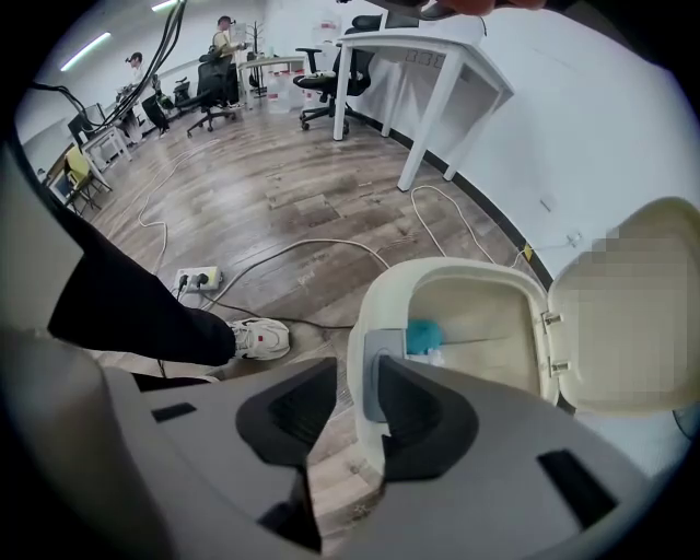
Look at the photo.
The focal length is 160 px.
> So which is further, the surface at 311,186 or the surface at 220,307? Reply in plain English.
Between the surface at 311,186 and the surface at 220,307, the one lying at greater depth is the surface at 311,186.
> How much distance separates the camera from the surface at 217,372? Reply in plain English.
From where the picture was taken, the surface at 217,372 is about 16.6 in away.
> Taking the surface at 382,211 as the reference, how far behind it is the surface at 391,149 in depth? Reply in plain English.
The surface at 391,149 is more remote from the camera than the surface at 382,211 by 14.8 in.
